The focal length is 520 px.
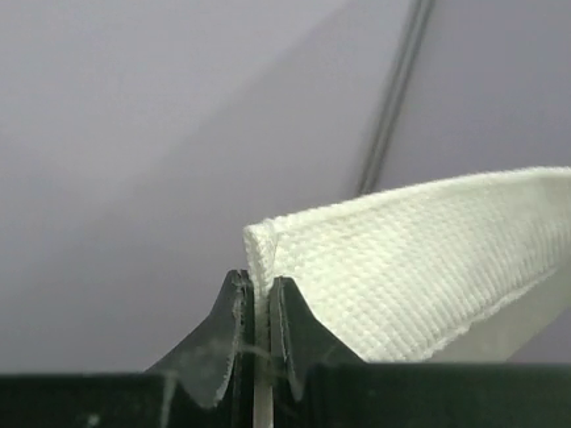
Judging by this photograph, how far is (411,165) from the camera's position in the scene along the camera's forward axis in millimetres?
1041

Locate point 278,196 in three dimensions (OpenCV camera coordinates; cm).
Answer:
(-1.4, -3.2, 97.5)

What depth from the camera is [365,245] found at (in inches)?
7.27

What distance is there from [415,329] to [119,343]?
79.3 cm

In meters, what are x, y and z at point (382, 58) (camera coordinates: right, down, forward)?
(0.181, -0.292, 0.980)

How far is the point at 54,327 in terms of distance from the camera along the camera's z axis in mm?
794

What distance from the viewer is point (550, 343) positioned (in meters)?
0.853

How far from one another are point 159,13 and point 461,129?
0.565 m

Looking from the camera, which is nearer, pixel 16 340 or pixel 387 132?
pixel 16 340

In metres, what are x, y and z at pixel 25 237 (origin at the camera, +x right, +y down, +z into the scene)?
(-0.361, 0.033, 0.706)

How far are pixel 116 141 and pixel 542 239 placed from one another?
629mm

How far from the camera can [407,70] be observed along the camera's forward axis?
3.361ft

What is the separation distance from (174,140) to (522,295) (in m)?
0.643

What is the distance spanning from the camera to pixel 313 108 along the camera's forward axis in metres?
0.933

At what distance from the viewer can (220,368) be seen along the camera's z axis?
0.259ft

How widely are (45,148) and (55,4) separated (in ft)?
0.589

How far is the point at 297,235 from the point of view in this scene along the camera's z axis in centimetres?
16.7

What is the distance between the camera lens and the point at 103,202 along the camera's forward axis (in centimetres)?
75.8

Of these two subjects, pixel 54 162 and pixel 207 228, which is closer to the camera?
pixel 54 162

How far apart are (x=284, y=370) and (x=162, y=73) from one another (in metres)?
0.713

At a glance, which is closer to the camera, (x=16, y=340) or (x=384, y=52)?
(x=16, y=340)

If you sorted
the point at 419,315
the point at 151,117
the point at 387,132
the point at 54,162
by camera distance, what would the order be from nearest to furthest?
the point at 419,315 → the point at 54,162 → the point at 151,117 → the point at 387,132

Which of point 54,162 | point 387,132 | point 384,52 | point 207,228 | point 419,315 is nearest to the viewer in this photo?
point 419,315
